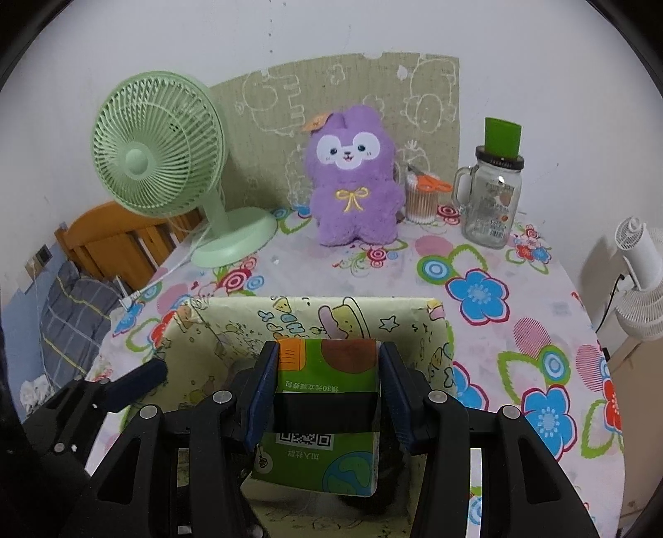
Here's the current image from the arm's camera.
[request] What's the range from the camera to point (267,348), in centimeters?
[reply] Around 10.9 cm.
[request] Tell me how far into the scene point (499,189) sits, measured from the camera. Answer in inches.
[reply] Approximately 10.4 in.
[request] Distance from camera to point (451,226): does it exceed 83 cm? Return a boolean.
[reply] false
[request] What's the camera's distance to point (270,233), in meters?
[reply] 0.420 m or so.
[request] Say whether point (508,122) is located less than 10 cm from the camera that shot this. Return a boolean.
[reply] false
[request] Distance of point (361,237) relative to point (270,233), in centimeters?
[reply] Around 16.0 cm, point to point.
